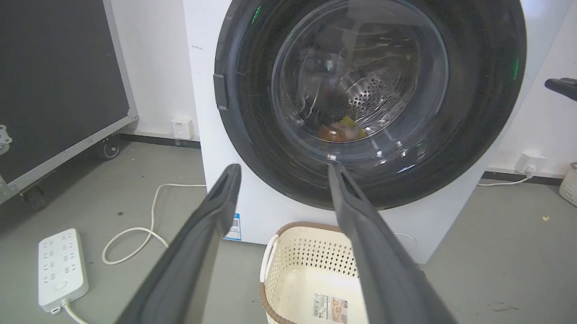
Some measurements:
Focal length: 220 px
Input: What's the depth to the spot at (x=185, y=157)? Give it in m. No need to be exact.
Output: 1.08 m
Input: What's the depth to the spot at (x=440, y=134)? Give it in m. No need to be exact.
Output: 0.39 m
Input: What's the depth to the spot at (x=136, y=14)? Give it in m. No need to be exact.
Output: 0.87 m
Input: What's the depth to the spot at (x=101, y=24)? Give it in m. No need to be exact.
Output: 0.83 m
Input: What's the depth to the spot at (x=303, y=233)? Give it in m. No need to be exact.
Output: 0.56 m
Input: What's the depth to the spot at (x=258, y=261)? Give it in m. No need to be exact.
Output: 0.62 m
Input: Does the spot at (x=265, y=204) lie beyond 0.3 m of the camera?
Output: yep
